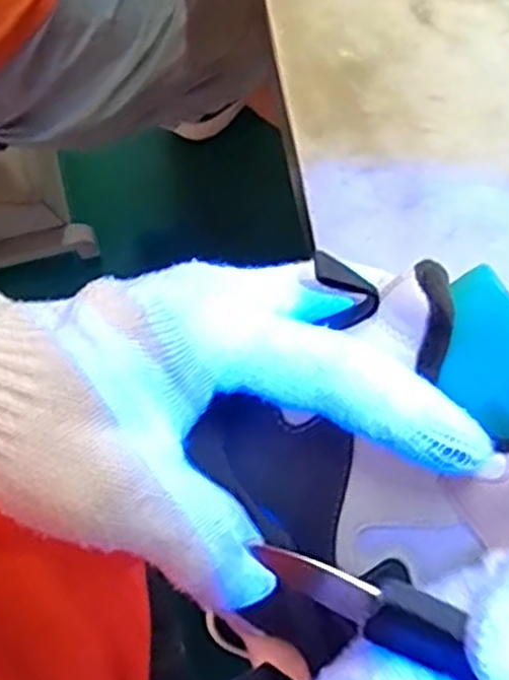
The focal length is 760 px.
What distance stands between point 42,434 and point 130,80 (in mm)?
545

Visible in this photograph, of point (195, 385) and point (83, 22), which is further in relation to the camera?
point (83, 22)

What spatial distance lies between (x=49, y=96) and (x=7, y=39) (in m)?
0.081

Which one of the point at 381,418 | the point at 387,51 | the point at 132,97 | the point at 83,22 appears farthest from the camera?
the point at 132,97

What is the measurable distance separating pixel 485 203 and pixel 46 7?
1.326 ft

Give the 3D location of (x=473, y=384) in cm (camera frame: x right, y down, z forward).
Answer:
(7.0, 1.4, 24.6)

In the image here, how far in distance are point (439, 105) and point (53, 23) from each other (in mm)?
355

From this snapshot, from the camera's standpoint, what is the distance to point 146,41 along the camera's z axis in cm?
67.4

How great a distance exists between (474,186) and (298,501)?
252 mm

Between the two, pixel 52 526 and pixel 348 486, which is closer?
pixel 52 526

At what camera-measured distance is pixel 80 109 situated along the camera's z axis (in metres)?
0.698

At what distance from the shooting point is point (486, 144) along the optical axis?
0.438m

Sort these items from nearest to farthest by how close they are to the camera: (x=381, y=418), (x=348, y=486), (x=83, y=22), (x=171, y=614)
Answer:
(x=381, y=418) < (x=348, y=486) < (x=171, y=614) < (x=83, y=22)

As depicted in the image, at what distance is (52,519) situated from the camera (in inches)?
8.75

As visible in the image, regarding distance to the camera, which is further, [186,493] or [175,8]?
[175,8]

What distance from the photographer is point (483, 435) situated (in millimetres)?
230

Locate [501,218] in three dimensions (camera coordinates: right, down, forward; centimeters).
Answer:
(13.9, -6.8, 42.6)

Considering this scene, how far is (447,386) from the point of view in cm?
24.4

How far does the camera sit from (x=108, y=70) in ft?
2.235

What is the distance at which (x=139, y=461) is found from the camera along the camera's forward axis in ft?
0.734

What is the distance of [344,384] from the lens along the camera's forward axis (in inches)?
8.77

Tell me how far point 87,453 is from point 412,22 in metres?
0.361

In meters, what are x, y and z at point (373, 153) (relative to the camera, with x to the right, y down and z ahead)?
(0.069, -0.108, 0.437)
